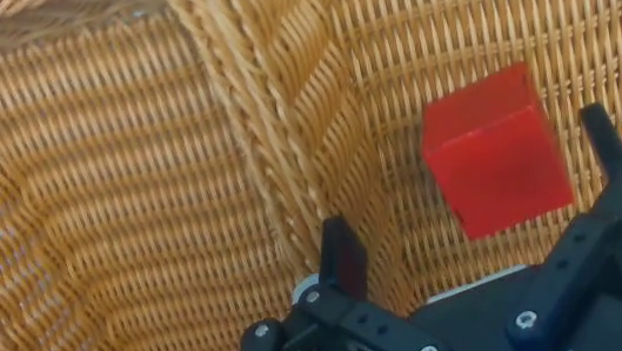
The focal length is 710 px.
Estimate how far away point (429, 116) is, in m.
0.326
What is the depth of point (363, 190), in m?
0.352
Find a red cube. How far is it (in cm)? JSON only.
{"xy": [492, 154], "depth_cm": 29.9}
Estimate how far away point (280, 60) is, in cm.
28.7
